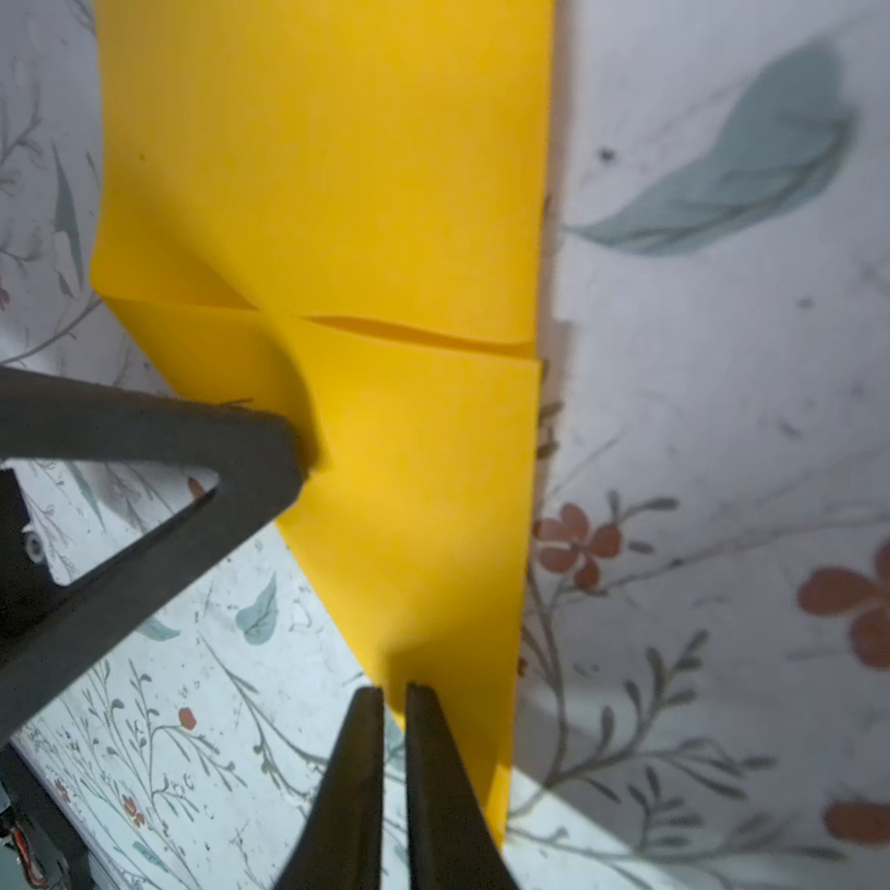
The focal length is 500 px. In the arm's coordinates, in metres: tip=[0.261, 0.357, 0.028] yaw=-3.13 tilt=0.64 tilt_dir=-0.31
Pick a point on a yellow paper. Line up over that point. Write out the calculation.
Yellow paper: pixel (319, 245)
Where the gripper would land: (412, 693)
Gap right in the image ≈ -0.017 m
Gap up in the image ≈ 0.080 m
Image right, in the arm's axes = (cos(yaw), sin(yaw)) = (cos(-3.13), sin(-3.13)) = (-1.000, -0.012)
Image up, in the arm's axes = (-sin(yaw), cos(yaw)) = (0.012, -1.000)
Move = gap right * image right + gap up * image up = -0.017 * (-1.000, -0.012) + 0.080 * (0.012, -1.000) = (0.018, -0.080) m
Target = tip + move = (0.261, 0.357) + (0.018, -0.080) = (0.279, 0.277) m
Distance to move = sqrt(0.018^2 + (-0.080)^2) = 0.082 m
Already lined up (within 0.02 m)? 0.082 >= 0.02, so no
